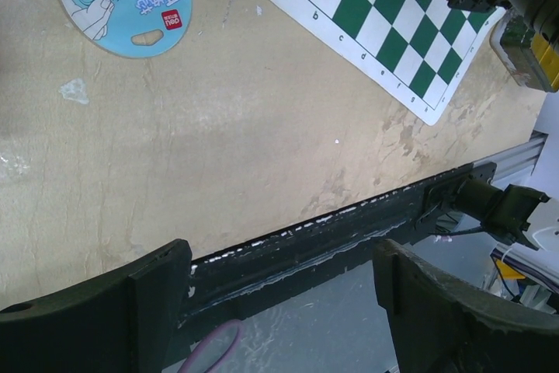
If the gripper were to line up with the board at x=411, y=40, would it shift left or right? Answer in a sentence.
To center on the board at x=411, y=40, the arm must translate right.
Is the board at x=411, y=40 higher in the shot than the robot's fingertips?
Yes.
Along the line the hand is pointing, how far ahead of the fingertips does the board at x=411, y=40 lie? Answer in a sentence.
Counting only the direction the gripper points, the board at x=411, y=40 is ahead of the jaw tips by 30.3 cm.
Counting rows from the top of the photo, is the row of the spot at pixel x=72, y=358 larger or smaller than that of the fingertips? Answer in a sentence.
The row number is larger for the spot at pixel x=72, y=358.
